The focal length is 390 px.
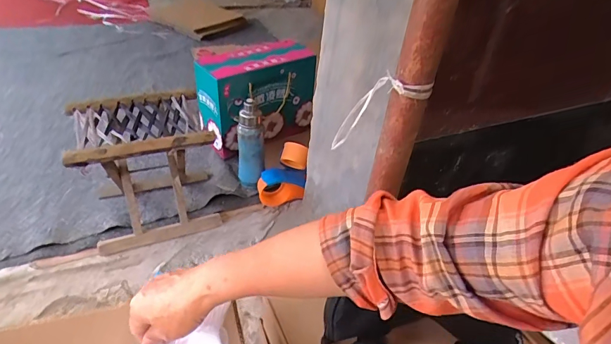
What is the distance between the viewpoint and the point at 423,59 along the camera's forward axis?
464 mm

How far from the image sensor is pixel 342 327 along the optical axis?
0.527 metres

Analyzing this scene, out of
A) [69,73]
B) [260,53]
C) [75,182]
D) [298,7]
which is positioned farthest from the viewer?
[298,7]

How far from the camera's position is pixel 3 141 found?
121.8 centimetres

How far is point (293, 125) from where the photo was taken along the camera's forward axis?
133.4cm

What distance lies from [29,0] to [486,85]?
2653 millimetres

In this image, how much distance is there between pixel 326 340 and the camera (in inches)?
20.64

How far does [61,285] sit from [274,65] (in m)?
0.768

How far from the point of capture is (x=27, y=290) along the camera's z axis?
32.97 inches

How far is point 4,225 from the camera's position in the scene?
3.125 ft

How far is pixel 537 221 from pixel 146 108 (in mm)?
843

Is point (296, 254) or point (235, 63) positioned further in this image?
point (235, 63)

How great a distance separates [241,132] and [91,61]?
1.221 meters

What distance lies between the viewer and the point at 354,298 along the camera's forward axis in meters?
0.360

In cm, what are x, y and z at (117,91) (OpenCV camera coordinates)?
(-75.8, -32.3, 159.3)

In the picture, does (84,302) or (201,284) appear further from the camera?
(84,302)

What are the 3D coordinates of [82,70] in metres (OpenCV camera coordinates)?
(-1.017, -0.464, 1.800)

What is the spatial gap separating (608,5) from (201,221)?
0.988 m

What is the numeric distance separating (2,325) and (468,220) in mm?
929

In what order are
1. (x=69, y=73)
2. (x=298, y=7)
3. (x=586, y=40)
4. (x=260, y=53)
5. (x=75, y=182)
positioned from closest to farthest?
(x=586, y=40), (x=75, y=182), (x=260, y=53), (x=69, y=73), (x=298, y=7)

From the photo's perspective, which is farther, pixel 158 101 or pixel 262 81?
pixel 262 81

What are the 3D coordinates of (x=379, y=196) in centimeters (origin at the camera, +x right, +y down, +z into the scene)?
(6.7, 2.2, 36.2)

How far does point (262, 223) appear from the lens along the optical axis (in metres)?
1.045
